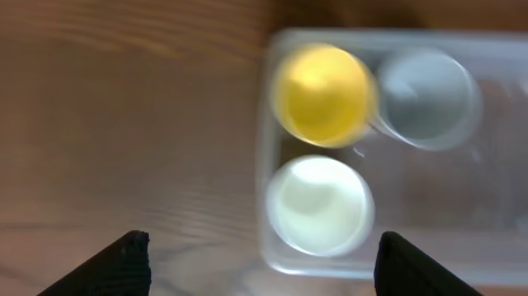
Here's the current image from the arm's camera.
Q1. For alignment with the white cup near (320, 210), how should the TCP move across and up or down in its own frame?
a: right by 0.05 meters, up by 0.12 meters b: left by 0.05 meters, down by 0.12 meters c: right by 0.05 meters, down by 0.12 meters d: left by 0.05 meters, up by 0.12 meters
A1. c

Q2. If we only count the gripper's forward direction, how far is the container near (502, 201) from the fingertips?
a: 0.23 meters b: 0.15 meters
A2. a

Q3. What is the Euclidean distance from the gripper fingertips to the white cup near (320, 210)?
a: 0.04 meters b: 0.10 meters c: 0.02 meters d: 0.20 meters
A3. d

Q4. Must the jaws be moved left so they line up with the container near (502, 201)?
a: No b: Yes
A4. a

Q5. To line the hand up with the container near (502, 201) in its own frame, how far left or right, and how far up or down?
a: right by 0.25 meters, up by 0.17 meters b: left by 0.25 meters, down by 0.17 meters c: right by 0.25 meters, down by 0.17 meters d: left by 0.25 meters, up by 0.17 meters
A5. c

